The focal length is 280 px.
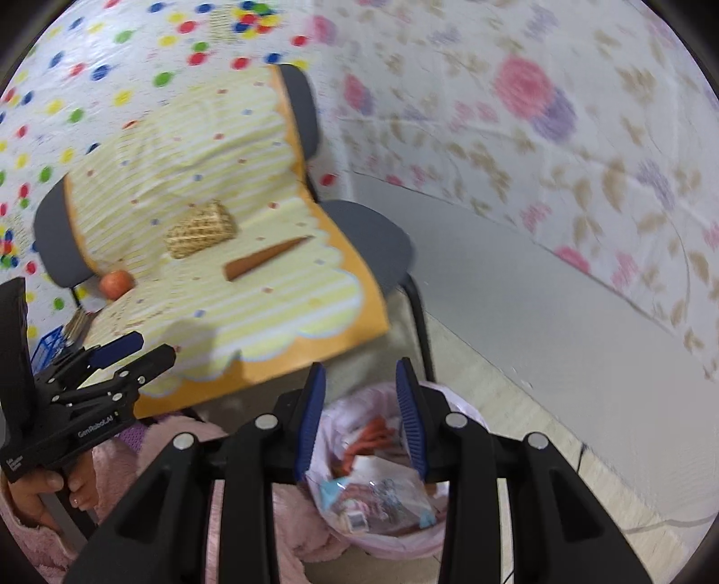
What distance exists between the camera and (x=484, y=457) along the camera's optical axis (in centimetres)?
6.0

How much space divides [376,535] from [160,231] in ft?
2.225

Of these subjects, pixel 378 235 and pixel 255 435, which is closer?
pixel 255 435

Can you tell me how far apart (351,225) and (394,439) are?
13.77 inches

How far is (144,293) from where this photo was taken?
40.4 cm

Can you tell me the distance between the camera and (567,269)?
15.05 inches

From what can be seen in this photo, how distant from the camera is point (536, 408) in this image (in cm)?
58.3

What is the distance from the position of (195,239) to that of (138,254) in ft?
0.588

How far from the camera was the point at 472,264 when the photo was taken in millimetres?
606

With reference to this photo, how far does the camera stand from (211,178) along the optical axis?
0.475m

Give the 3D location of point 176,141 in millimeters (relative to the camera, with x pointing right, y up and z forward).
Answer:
(-377, 336, 407)

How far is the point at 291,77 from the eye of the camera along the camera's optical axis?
43.3cm

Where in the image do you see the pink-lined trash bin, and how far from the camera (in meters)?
[382, 485], 0.338 meters

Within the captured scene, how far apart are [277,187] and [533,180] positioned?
0.508m

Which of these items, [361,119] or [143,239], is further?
[361,119]

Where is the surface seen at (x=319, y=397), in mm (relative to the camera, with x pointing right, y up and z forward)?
(-16, -37, 105)

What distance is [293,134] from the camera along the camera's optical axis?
0.487 meters

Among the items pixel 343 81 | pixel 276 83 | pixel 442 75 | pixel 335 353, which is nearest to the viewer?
pixel 335 353
